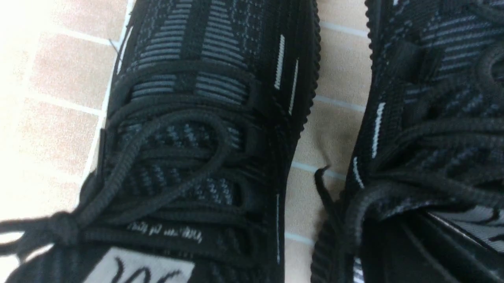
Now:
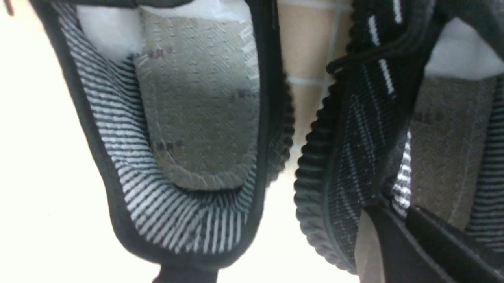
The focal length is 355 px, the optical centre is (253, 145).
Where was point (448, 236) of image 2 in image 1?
on the gripper
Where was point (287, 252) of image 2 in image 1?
out of view
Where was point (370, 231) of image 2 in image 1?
on the gripper
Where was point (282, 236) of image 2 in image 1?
out of view
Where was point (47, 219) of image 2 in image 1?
out of view
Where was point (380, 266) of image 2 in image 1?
on the gripper
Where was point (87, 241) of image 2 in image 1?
out of view
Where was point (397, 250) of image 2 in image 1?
on the gripper
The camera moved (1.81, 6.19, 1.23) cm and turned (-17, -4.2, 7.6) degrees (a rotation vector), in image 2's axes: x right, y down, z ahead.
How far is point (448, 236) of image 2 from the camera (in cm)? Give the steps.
Same point in image 1: it moves with the camera, so can't triangulate
Depth ~ 9.8 cm
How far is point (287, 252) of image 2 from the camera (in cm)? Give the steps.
Same point in image 1: out of view, so can't triangulate
Depth ~ 23.0 cm
